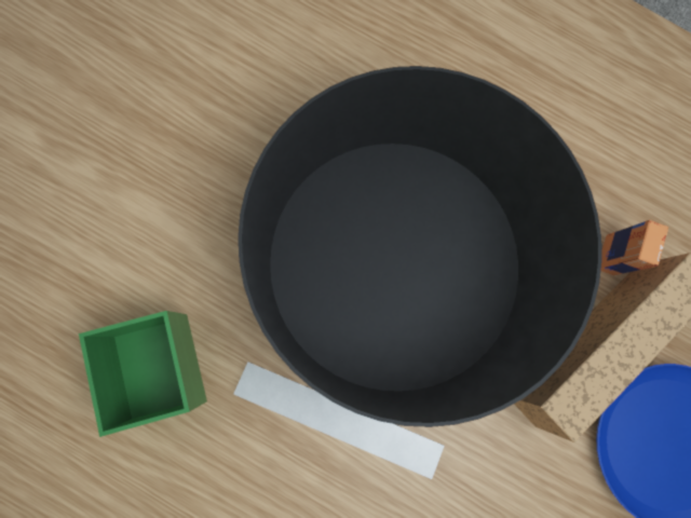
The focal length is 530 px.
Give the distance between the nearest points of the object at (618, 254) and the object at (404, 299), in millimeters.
63

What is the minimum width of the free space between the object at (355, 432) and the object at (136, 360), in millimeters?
22

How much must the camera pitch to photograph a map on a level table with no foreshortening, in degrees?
9

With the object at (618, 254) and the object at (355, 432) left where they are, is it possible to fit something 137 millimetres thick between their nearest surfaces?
yes

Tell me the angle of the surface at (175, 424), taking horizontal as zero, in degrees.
0

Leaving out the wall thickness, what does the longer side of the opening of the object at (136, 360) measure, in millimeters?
67

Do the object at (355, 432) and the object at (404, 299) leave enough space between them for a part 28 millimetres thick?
no

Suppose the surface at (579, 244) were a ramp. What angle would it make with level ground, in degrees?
89

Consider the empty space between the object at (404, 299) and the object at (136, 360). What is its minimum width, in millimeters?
65

